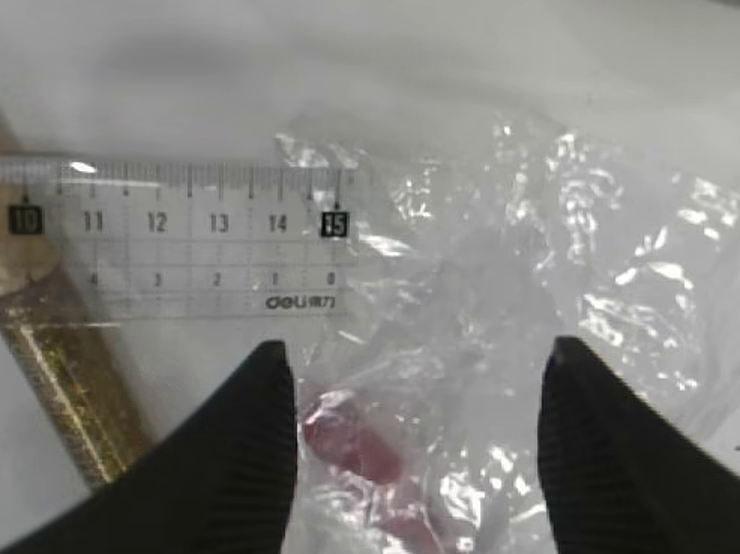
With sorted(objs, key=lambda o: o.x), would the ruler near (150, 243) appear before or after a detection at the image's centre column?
before
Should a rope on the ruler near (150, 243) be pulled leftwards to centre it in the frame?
no
